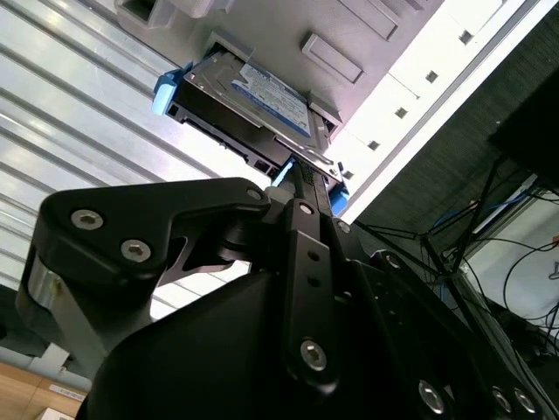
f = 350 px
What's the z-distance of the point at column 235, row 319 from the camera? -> approximately 0.072 meters
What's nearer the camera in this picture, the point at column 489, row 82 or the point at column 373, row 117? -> the point at column 373, row 117
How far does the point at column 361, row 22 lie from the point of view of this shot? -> approximately 0.281 meters
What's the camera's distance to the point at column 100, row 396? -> approximately 0.051 meters
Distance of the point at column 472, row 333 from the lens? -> approximately 0.097 meters
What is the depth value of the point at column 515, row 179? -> approximately 1.188 meters
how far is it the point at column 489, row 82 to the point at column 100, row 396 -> approximately 1.257 meters
